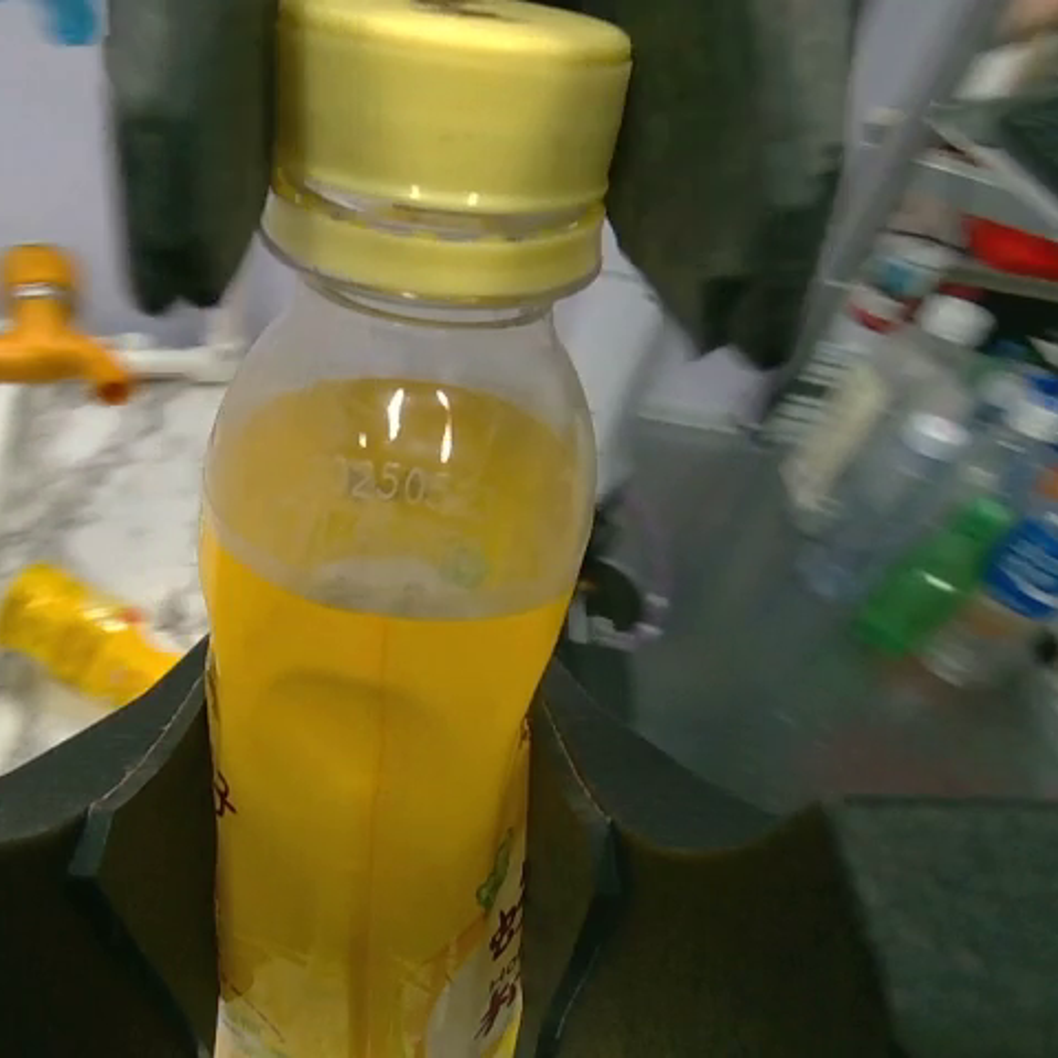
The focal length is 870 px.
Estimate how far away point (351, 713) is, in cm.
8.8
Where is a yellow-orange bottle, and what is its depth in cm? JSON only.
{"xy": [402, 463], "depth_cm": 7.8}
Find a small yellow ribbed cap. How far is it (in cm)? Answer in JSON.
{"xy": [470, 109], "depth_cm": 6.1}
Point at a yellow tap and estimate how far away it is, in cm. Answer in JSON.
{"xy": [40, 347], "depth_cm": 36.6}
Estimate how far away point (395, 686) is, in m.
0.086
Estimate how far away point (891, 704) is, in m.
0.692
